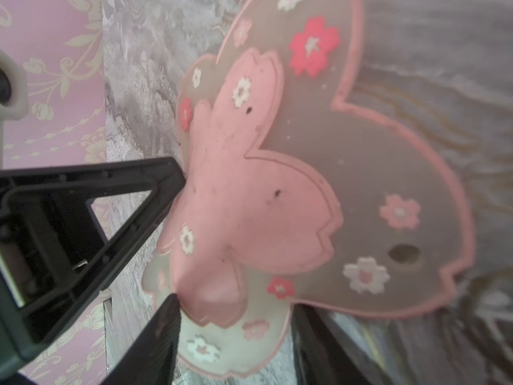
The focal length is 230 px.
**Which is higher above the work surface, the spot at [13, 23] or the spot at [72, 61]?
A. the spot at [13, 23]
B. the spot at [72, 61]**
A.

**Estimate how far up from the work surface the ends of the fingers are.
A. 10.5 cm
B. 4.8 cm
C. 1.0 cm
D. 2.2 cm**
D.

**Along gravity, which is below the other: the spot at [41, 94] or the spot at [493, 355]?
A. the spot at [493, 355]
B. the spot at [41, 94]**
A.

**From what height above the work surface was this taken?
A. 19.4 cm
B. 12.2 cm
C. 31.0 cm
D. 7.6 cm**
D.

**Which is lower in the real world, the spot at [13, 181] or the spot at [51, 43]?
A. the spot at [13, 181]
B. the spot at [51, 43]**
B.

